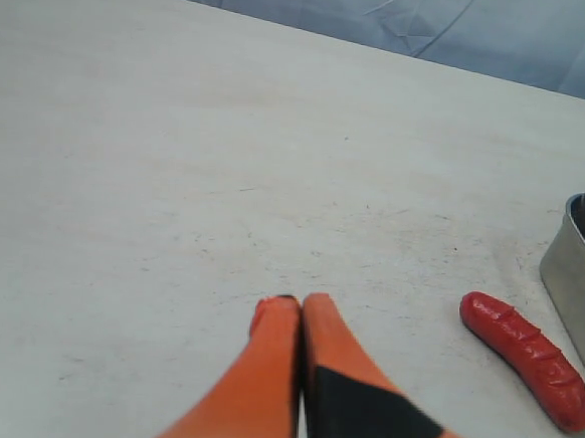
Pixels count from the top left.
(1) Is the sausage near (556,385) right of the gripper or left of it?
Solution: right
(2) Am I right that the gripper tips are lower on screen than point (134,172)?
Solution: yes
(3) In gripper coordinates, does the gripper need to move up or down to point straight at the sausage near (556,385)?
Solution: down
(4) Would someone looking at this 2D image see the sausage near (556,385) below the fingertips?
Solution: yes
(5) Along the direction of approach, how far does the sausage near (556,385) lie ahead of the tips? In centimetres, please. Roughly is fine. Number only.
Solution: 13
